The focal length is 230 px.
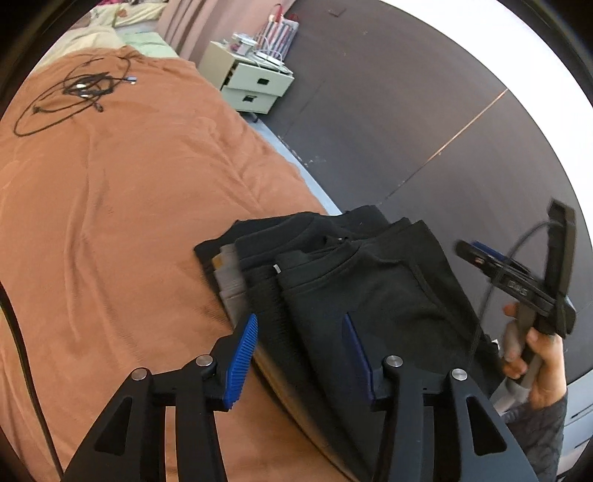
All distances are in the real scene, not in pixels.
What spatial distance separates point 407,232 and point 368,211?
0.07 meters

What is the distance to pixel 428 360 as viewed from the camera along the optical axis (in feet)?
0.63

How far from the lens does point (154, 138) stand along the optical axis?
0.780ft

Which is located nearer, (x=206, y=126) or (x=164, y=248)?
(x=164, y=248)

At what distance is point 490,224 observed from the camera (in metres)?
0.73

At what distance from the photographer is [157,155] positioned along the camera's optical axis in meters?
0.23

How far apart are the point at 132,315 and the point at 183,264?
6.9 centimetres

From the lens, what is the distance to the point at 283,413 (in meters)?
0.17

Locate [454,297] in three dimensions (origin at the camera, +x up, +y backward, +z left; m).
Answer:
(-0.051, -0.233, -0.195)

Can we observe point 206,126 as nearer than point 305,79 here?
Yes

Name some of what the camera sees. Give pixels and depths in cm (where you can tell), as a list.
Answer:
- black garment (371, 289)
- orange bedspread (111, 208): 17.0 cm
- dark panelled wall (389, 122): 84.2 cm

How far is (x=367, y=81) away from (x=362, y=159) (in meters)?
0.40

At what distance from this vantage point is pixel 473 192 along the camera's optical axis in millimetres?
736

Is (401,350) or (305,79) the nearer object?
(401,350)

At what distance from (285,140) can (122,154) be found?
1158mm

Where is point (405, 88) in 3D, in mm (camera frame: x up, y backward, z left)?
(740, -722, -475)

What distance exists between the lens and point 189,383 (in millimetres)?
62

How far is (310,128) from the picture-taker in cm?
108.7
